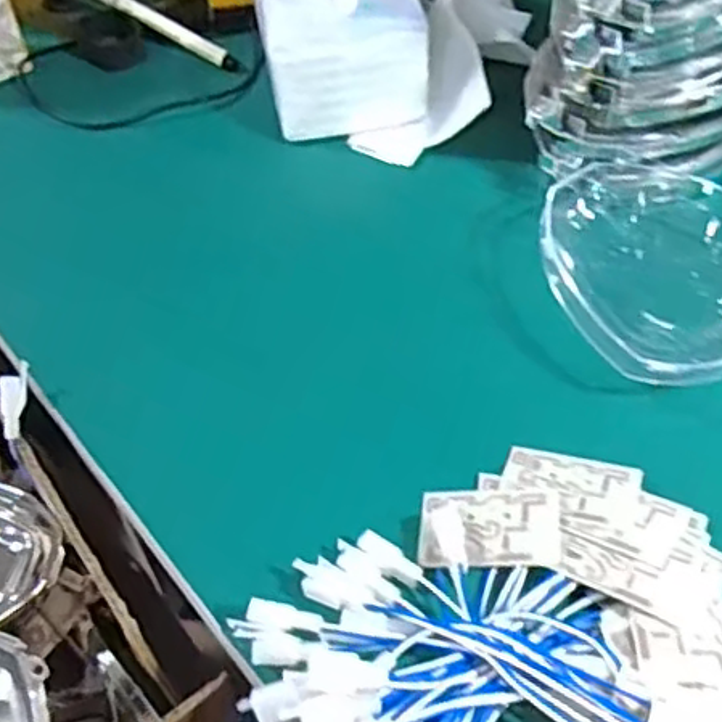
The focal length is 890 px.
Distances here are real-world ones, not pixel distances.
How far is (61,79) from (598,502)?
1.507ft

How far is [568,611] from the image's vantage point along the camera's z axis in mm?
360

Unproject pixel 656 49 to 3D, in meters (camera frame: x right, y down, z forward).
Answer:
(0.153, -0.158, 0.477)

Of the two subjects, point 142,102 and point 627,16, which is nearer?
point 627,16

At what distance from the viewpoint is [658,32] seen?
473 mm

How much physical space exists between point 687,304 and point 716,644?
0.674 ft

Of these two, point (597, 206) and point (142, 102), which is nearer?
point (597, 206)

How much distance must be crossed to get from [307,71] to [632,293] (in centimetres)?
23.0

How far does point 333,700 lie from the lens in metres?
0.32

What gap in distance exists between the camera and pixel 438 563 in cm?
37.7

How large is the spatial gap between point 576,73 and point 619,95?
0.03 meters

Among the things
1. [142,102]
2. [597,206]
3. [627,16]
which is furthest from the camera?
[142,102]

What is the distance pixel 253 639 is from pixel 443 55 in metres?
0.39

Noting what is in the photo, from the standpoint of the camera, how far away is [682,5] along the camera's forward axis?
0.47m

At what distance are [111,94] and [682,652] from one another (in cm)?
50.0

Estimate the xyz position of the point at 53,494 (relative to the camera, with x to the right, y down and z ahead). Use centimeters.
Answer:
(-14.8, 6.6, 43.2)

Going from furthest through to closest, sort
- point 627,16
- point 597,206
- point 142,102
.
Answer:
1. point 142,102
2. point 597,206
3. point 627,16

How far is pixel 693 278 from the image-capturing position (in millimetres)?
489

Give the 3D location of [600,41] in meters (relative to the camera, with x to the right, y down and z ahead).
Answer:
(0.124, -0.162, 0.479)

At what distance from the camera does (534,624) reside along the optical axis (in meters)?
0.35

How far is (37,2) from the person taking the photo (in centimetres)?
69.1

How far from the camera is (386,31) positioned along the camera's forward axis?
552mm
